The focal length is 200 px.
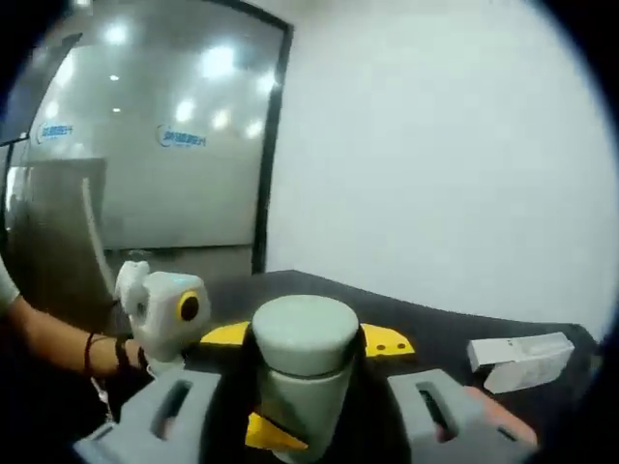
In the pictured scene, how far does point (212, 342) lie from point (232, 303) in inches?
17.04

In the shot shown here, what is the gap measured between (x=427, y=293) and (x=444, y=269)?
8.9 cm

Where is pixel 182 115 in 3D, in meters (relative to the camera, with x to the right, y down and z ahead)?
(-0.534, -0.490, 0.633)

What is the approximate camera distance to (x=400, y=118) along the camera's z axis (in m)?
0.540

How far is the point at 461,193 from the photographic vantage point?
44.0 centimetres

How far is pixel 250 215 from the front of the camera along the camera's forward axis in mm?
973

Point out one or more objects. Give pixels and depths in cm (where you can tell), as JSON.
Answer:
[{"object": "small white box", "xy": [520, 358]}, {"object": "lid", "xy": [306, 333], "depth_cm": 8.9}, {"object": "glass partition", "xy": [146, 145]}]

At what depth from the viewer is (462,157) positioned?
1.398ft

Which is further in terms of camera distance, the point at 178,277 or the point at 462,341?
the point at 462,341

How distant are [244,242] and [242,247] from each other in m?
0.030

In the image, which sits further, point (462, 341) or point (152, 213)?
point (152, 213)

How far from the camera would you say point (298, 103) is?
33.59 inches

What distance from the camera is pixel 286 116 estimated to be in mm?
906

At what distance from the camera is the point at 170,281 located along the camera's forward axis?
127 millimetres

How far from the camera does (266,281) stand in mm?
663

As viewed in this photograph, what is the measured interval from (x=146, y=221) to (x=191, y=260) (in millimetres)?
265

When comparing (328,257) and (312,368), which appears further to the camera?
(328,257)

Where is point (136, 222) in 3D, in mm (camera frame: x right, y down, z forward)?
(-666, -33, 580)
